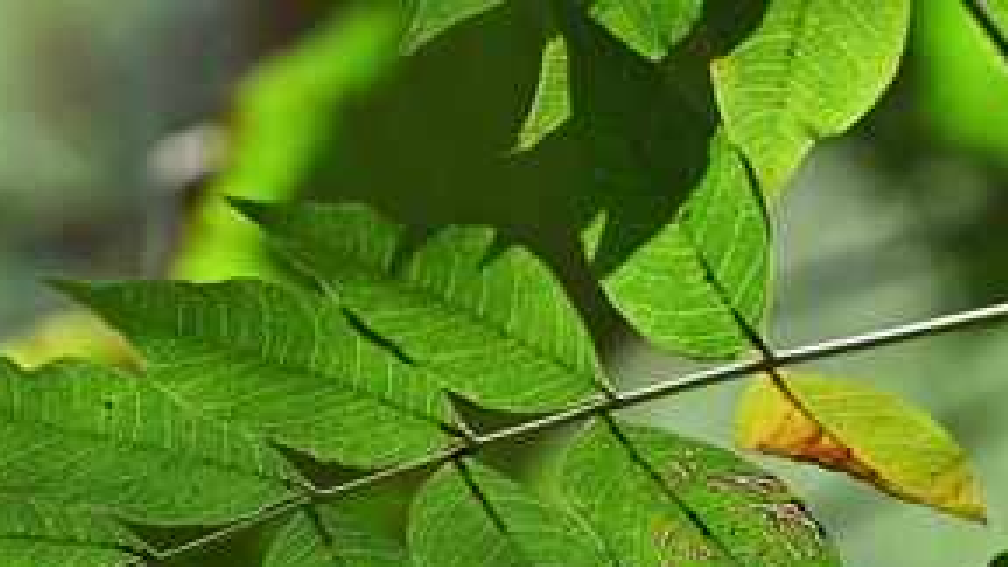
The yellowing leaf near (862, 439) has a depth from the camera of 19.1 in.
